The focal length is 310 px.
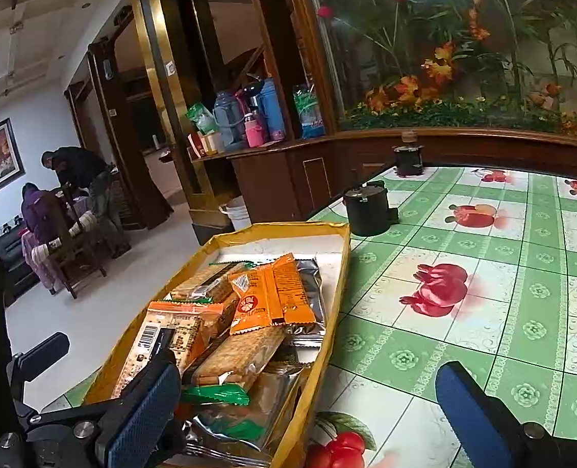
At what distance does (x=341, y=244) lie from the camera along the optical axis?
0.374 metres

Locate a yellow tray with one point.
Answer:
(338, 298)

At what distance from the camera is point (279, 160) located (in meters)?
1.578

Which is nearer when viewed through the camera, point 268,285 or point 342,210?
point 268,285

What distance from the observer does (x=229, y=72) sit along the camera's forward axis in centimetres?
212.5

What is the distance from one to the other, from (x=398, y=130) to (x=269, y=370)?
132.1 cm

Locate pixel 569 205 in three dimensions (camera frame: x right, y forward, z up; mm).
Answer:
(457, 360, 66)

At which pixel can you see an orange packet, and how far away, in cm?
(272,298), 24.9 cm

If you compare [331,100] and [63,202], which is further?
[63,202]

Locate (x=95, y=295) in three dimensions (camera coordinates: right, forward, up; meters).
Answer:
(-1.712, 2.354, -0.488)

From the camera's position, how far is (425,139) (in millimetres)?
1225

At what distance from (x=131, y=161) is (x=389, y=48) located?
3.218 metres

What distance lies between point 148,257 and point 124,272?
273 millimetres

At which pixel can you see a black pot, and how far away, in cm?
(366,214), 41.0 cm

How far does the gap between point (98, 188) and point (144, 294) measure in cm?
144.9

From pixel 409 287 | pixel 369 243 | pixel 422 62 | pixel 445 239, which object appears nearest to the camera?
pixel 409 287

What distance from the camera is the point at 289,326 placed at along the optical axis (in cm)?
25.0

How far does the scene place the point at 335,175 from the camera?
1.604 m

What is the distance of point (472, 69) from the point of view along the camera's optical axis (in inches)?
39.53

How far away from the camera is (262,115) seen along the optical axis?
1698mm
